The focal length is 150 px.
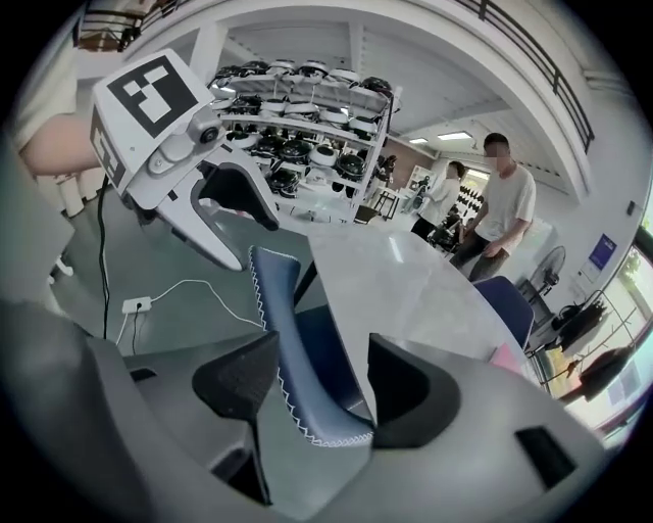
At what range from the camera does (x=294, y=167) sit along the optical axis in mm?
1456

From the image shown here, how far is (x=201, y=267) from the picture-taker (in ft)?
3.67

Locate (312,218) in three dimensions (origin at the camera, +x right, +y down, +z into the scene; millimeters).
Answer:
(-232, -697, 2587)

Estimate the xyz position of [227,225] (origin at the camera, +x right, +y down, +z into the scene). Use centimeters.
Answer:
(-120.1, -40.5, 165.7)

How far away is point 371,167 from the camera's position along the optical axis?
129.5 cm

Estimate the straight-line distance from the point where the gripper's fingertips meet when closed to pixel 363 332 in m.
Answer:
0.20

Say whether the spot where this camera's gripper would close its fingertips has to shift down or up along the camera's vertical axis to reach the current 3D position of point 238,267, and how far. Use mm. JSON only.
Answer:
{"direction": "up", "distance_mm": 45}

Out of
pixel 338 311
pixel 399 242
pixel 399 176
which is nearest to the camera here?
pixel 338 311

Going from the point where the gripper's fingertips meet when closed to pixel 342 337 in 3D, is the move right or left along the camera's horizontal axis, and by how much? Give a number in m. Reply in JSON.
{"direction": "right", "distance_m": 0.035}

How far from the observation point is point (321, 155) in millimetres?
1413

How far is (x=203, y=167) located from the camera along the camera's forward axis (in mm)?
111

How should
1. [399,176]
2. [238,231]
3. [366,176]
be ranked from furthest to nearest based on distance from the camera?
1. [399,176]
2. [238,231]
3. [366,176]

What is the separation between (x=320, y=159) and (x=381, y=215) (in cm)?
354.1

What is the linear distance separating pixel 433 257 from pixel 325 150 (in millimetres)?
1497

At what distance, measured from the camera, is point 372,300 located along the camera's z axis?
1.097ft

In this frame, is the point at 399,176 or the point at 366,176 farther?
the point at 399,176

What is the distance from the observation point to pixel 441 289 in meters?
0.44

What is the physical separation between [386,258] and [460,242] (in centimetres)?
332.7

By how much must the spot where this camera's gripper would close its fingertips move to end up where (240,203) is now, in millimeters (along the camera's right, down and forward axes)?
(-98, -120, 63)

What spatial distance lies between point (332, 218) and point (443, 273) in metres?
2.68

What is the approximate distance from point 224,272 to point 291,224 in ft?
4.49

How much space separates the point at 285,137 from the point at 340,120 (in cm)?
93.0

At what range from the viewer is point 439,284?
461 millimetres

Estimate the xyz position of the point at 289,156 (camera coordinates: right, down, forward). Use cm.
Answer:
(-38.2, -105.5, 140.4)

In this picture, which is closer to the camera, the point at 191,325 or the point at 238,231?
the point at 191,325

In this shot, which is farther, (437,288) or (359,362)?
(437,288)

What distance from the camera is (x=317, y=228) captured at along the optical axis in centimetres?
53.3
